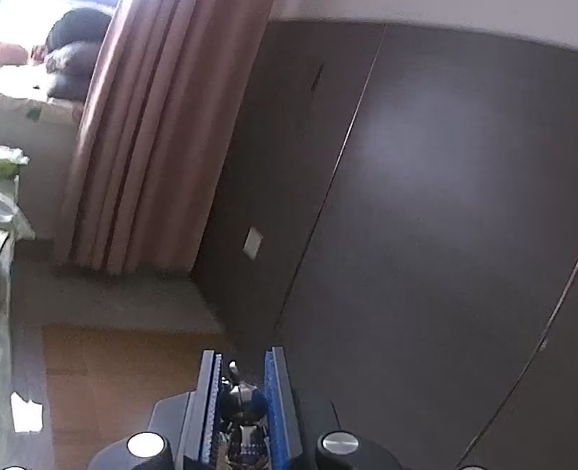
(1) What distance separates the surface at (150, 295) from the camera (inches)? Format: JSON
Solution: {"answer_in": 67.2}
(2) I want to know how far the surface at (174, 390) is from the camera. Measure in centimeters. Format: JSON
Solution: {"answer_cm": 124.3}
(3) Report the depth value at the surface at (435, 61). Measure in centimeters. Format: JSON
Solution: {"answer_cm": 101.2}
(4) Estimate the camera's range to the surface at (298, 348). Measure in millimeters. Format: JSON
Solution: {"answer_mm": 1289}
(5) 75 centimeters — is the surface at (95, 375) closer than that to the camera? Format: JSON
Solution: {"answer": false}
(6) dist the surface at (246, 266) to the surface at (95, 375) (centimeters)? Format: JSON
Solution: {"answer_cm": 66.8}
